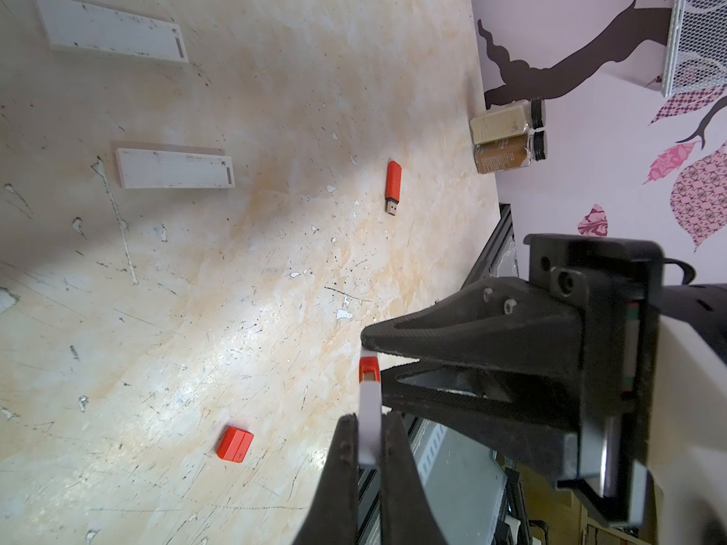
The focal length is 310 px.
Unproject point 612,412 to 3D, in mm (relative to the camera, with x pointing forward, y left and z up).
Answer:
(108, -87, -46)

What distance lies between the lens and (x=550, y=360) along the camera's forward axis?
0.351ft

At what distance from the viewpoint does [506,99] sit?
0.604m

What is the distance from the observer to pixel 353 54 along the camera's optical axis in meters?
0.274

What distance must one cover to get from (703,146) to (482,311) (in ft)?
2.102

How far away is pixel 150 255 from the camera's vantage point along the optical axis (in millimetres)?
158

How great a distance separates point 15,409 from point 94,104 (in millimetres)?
126

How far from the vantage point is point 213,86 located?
17.9 centimetres

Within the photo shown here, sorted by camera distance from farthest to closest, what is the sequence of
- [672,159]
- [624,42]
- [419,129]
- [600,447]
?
[672,159] → [624,42] → [419,129] → [600,447]

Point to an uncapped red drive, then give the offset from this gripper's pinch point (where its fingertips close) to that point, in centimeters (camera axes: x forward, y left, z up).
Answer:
[392, 185], offset (22.5, -3.1, 13.4)

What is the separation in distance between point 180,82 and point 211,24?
4.3 centimetres

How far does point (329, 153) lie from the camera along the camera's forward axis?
256 millimetres

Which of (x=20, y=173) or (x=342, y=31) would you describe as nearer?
(x=20, y=173)

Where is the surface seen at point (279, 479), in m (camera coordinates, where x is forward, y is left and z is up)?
(0.229, 0.061, -0.141)

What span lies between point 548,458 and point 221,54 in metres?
0.251

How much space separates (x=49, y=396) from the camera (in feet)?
0.434

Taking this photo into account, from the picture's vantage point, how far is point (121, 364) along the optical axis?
15.1cm

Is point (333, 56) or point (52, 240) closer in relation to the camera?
point (52, 240)
